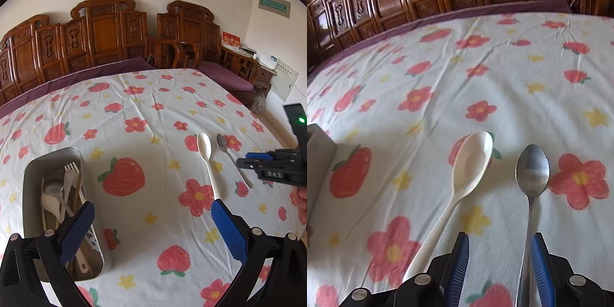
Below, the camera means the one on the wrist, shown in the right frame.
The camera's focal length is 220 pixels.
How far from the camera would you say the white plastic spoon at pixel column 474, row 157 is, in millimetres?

195 millimetres

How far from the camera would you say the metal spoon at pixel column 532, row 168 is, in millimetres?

174 millimetres

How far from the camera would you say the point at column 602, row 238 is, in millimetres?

130 millimetres

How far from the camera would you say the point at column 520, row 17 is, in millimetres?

431 millimetres

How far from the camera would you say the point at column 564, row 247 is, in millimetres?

137 millimetres

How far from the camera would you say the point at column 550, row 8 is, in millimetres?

736 millimetres

